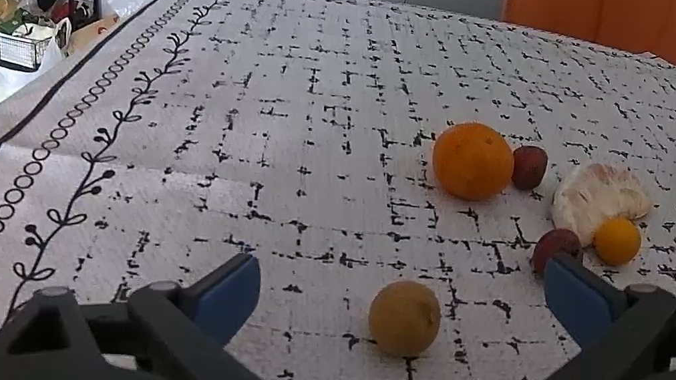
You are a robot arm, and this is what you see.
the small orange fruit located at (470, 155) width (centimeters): 4
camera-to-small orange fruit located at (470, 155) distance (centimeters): 25
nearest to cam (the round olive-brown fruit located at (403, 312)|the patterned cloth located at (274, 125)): round olive-brown fruit
